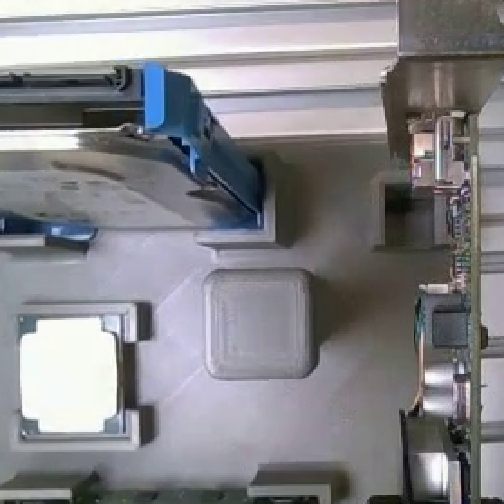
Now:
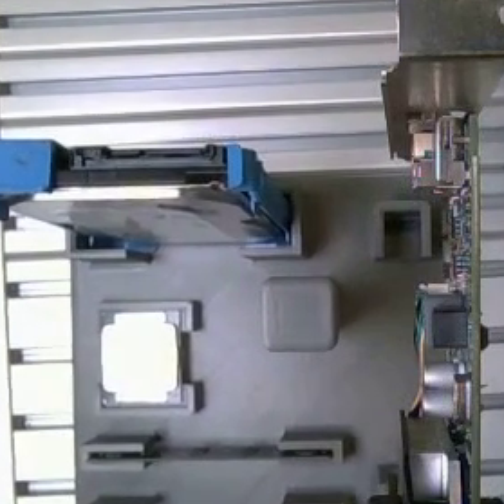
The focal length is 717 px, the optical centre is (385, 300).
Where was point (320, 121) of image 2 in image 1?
[303, 73]
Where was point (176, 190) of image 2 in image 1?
[72, 137]
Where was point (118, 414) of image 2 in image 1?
[41, 448]
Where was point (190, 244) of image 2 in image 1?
[136, 230]
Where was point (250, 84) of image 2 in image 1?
[213, 25]
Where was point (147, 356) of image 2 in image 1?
[79, 373]
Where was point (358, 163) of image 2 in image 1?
[350, 126]
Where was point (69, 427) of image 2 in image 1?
out of view
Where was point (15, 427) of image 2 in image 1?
out of view
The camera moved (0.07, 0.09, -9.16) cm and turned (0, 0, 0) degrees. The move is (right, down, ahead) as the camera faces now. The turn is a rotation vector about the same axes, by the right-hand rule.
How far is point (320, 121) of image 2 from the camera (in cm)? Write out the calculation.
In image 1: (303, 73)
Lens distortion: small
Corrected for the turn = (303, 73) rotated by (0, 0, 0) degrees = (303, 73)
Shift in y = 73 - 121 = -48 px
Pixels from centre = 73 - 300 = -227 px
Depth = (focal length * move down - pixels from centre * move ahead) / shift = (717 * 0.09 - (-227) * (-9.16)) / (-48) = (64.53 - 2079.32) / (-48) = -2014.79 / (-48) = 42.0 cm
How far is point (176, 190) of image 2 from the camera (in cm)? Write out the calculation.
In image 1: (72, 137)
Lens distortion: small
Corrected for the turn = (72, 137) rotated by (0, 0, 0) degrees = (72, 137)
Shift in x = 72 - 176 = -104 px
Pixels from centre = 72 - 385 = -313 px
Depth = (focal length * move right - pixels from centre * move ahead) / shift = (717 * 0.07 - (-313) * (-9.16)) / (-104) = (50.19 - 2867.08) / (-104) = -2816.89 / (-104) = 27.1 cm
